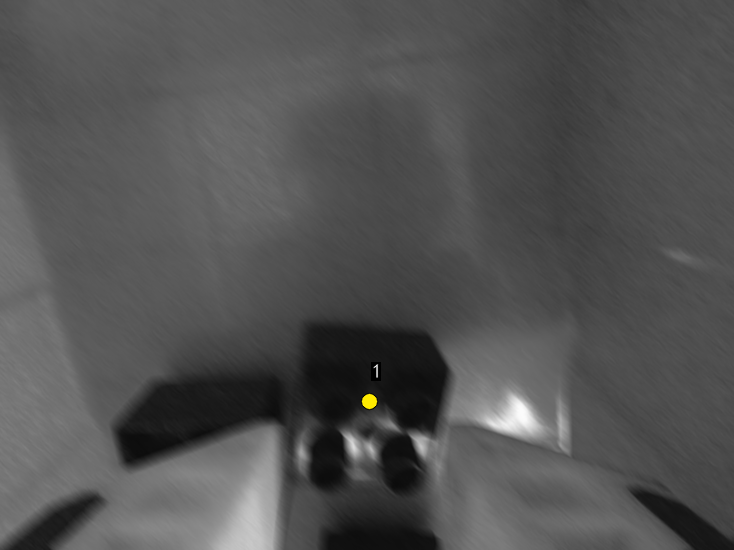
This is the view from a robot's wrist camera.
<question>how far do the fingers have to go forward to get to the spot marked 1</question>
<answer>0.6cm</answer>
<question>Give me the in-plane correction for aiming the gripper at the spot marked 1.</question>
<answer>right 0.1cm and up 0.6cm</answer>
